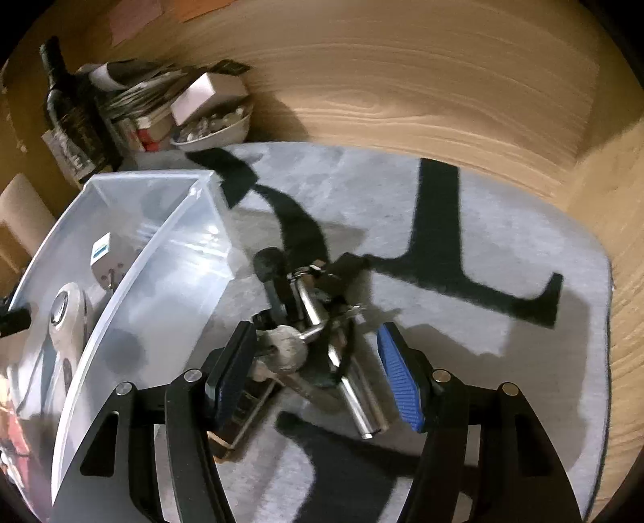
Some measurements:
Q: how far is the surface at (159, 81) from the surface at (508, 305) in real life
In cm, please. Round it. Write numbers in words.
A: Forty-one centimetres.
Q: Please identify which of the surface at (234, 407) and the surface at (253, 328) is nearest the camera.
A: The surface at (234, 407).
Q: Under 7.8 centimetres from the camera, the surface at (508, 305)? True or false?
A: False.
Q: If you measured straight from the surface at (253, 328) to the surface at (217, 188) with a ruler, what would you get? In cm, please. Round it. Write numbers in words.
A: Seven centimetres.
